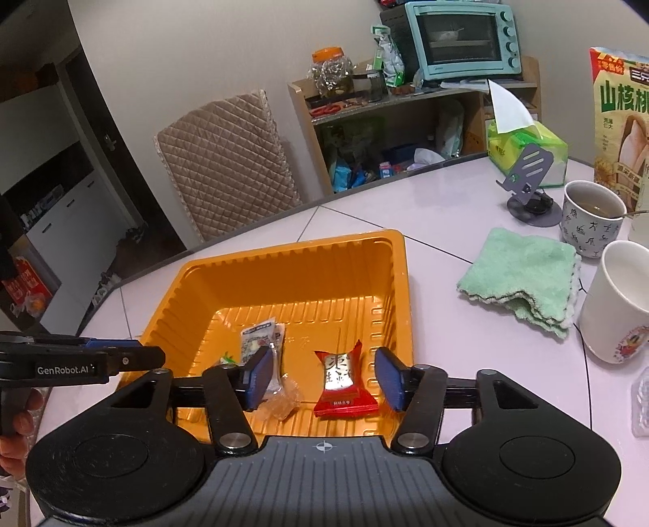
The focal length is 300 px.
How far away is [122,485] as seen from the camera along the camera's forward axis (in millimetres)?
36

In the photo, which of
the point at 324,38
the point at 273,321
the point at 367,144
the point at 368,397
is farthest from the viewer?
the point at 367,144

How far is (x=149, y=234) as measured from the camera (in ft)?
8.857

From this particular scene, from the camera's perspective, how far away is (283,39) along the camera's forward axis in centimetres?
90.2

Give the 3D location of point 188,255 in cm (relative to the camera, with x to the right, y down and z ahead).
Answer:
(-25.5, -4.6, 52.6)

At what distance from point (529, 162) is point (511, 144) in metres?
0.086

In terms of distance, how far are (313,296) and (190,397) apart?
268 millimetres

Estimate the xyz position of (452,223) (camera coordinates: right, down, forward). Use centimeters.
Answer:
(17.5, -7.8, 38.5)

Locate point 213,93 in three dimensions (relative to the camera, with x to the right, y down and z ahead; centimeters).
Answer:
(-44.9, -75.6, 100.0)

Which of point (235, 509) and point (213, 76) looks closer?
point (235, 509)

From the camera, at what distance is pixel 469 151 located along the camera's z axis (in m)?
0.997

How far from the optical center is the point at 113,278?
7.026 ft

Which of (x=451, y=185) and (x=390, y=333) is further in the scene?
(x=451, y=185)

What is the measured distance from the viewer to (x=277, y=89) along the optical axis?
1041 millimetres

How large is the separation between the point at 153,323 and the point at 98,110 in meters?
3.148

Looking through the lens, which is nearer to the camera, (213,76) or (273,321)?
(273,321)

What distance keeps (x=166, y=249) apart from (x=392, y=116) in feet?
6.728

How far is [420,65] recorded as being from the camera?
78.9 cm

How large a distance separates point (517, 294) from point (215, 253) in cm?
45.7

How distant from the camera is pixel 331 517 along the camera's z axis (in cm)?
3.7

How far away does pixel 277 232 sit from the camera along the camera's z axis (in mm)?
488

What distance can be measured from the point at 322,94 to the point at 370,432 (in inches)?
40.43

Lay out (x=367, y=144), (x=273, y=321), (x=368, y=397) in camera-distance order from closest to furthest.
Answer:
(x=368, y=397) < (x=273, y=321) < (x=367, y=144)
